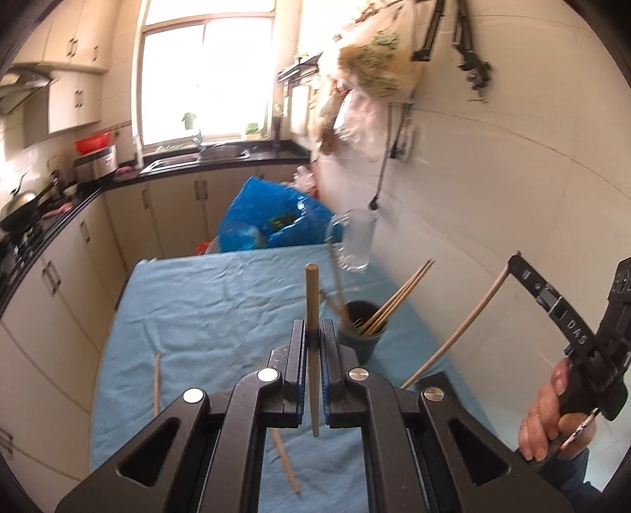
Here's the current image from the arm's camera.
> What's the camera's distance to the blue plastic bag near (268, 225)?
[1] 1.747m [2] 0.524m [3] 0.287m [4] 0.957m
4
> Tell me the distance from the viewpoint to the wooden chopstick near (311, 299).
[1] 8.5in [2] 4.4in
2
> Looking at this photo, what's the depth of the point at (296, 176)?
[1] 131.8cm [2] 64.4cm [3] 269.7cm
1
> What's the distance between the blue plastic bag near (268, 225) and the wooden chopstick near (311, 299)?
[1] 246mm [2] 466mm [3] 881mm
3
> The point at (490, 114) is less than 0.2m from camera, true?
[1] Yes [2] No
2
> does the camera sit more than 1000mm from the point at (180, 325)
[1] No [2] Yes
1
